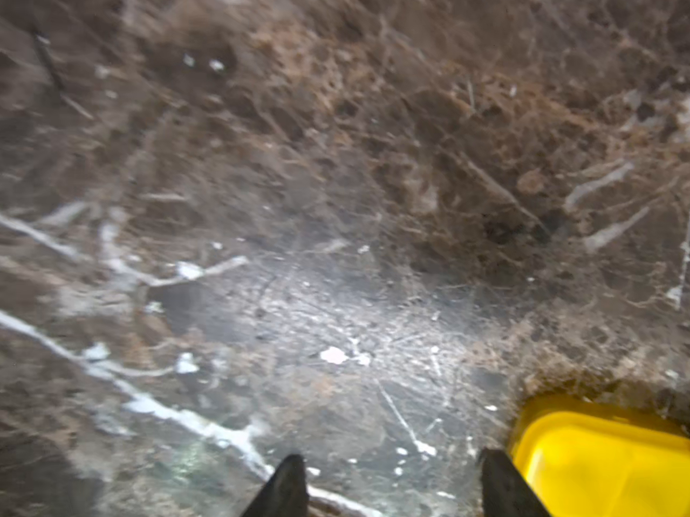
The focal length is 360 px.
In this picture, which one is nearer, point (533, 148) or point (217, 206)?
point (533, 148)

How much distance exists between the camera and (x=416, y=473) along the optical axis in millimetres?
157

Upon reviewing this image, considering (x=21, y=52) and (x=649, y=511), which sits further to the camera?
(x=21, y=52)

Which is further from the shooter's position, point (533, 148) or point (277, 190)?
point (277, 190)

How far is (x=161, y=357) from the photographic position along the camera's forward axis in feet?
0.539

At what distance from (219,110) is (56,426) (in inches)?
6.28

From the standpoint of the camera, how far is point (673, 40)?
0.097m

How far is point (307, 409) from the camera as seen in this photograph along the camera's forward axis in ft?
0.520

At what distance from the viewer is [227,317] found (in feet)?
0.502

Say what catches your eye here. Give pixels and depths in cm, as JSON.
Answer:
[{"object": "shut-looking yellow pillbox", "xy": [606, 482], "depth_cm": 11.8}]

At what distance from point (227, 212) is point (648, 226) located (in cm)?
14.9

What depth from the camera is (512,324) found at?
131mm

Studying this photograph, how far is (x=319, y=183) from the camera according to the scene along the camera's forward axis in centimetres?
13.1

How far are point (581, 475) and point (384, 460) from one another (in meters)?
0.079

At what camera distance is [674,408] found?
0.126m

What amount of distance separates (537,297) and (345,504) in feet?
0.413

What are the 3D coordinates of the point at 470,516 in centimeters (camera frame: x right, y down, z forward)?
(5.8, 11.1, 15.9)

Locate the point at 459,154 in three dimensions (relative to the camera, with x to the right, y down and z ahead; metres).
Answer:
(0.039, -0.033, 0.119)
